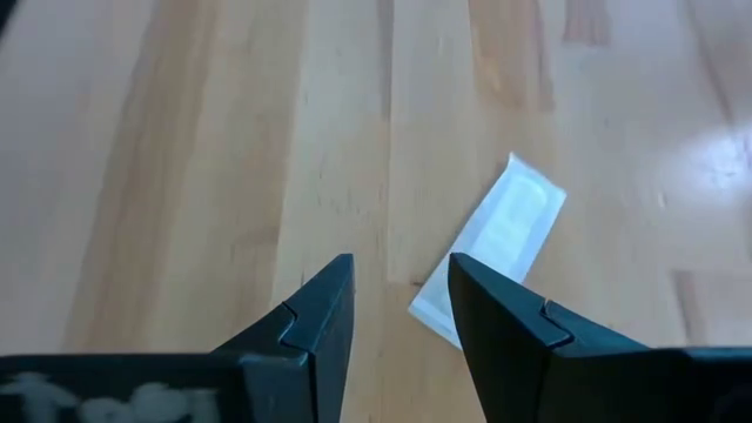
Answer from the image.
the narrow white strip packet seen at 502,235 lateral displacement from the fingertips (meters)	right 0.05
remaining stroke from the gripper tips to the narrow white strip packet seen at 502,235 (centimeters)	6
